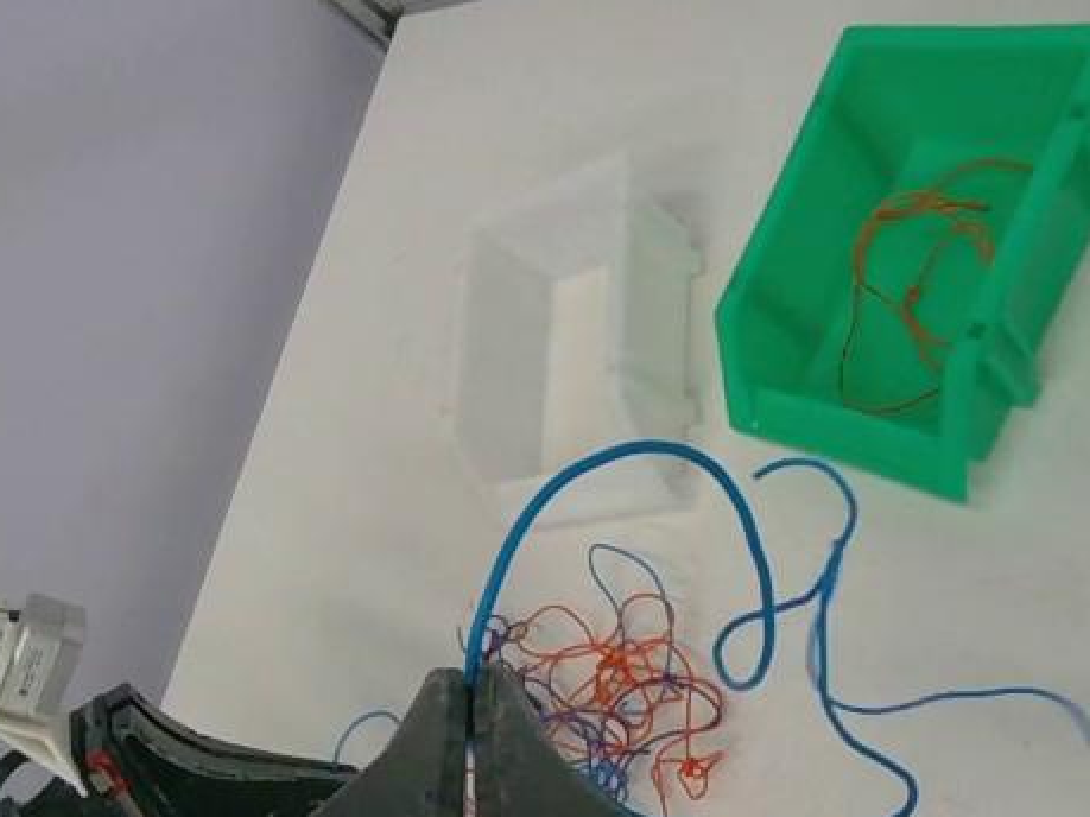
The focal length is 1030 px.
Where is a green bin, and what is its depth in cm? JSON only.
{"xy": [974, 110], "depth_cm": 44.2}
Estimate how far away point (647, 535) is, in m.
0.559
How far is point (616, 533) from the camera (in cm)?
57.1
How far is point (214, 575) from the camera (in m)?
0.825
